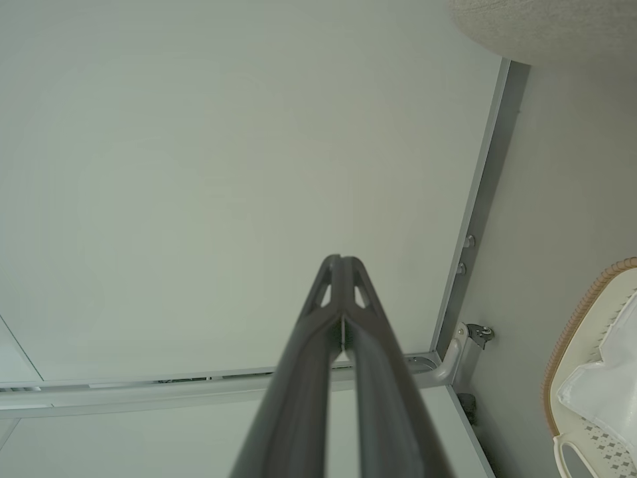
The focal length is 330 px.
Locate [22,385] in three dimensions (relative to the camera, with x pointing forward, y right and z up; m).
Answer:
(0.905, -0.831, -0.411)

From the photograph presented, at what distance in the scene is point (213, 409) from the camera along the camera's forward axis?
0.841 metres

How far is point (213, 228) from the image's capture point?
0.744 m

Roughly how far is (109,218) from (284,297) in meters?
0.439

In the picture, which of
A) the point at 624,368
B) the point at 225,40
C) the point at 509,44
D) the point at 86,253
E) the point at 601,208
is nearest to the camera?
the point at 509,44

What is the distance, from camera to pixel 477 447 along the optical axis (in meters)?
0.746

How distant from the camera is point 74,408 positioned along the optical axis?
0.841 m

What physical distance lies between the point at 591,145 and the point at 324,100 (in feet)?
1.540

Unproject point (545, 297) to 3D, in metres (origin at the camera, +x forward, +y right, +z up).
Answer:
(0.623, 0.450, -0.116)

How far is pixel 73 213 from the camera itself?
693 mm

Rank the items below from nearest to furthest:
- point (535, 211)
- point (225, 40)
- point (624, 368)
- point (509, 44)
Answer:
point (509, 44), point (624, 368), point (225, 40), point (535, 211)

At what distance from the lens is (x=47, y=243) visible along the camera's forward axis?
2.360ft

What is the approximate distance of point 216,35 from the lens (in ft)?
1.859

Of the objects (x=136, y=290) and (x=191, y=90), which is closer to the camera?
(x=191, y=90)

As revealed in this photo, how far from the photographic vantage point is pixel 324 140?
0.668 metres

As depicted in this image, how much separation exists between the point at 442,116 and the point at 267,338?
2.348ft

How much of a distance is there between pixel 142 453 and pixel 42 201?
0.598 m

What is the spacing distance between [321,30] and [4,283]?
0.892 metres

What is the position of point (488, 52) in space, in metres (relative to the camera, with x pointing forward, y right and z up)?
(0.599, 0.324, 0.355)

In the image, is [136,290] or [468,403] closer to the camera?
[136,290]

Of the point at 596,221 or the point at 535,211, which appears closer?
the point at 596,221

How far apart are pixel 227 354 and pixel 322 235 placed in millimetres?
459

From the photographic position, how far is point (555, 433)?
41.9 cm
